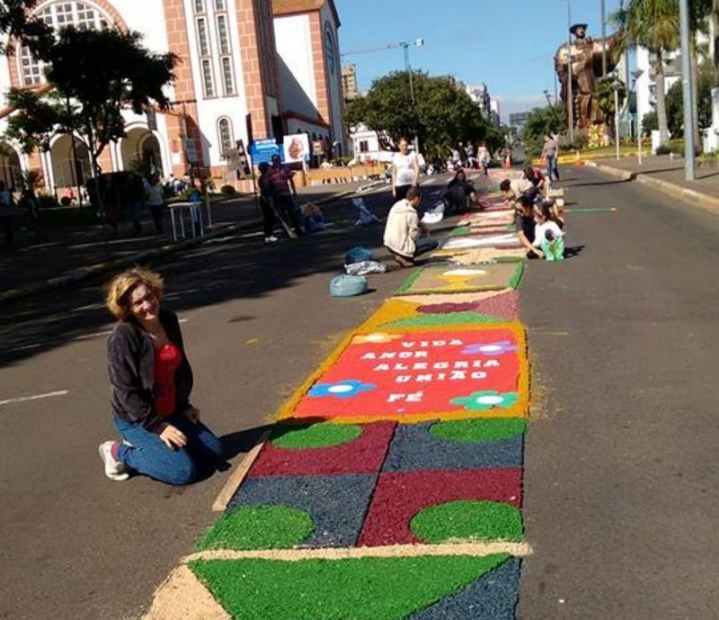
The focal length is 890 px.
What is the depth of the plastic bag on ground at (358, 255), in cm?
1262.5
